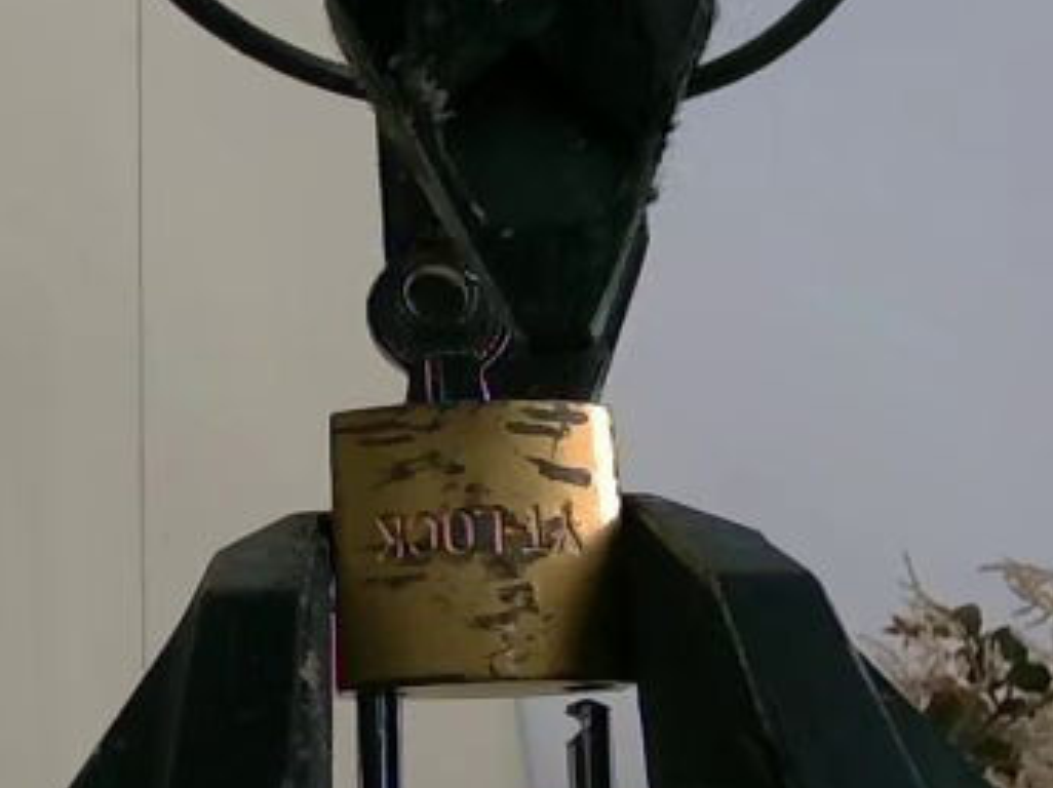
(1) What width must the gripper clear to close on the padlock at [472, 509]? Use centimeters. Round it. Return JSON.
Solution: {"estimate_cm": 2}
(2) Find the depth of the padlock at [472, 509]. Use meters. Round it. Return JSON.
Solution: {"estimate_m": 0.09}
